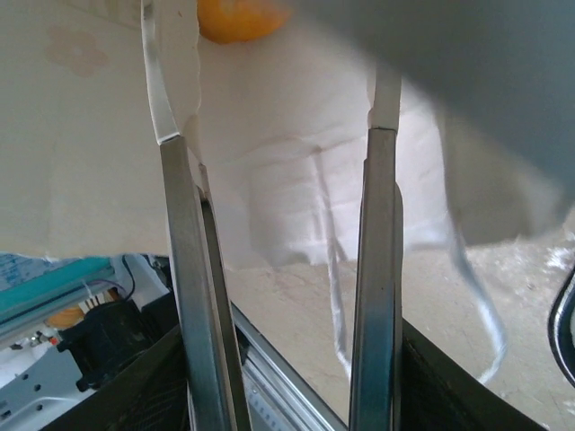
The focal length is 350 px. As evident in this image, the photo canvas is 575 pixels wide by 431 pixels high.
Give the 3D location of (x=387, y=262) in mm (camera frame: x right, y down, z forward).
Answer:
(23, 11, 80)

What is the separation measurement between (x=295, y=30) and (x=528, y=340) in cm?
21.4

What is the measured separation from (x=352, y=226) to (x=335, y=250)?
0.093 ft

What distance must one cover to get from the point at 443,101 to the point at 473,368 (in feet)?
0.51

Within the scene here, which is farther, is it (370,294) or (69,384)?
(69,384)

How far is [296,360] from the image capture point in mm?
349

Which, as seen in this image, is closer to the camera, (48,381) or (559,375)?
(559,375)

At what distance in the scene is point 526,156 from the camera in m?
0.15

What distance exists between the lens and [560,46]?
131 millimetres

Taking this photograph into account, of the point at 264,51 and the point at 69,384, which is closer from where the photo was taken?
the point at 264,51

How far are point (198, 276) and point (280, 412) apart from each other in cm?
40.4

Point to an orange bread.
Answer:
(238, 18)

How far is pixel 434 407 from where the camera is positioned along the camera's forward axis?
67 mm

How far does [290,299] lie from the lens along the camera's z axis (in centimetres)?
31.9

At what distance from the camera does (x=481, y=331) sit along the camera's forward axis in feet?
0.64

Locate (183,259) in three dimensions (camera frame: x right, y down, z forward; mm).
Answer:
(-25, 11, 86)

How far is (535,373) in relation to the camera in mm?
182

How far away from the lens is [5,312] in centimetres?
62.7
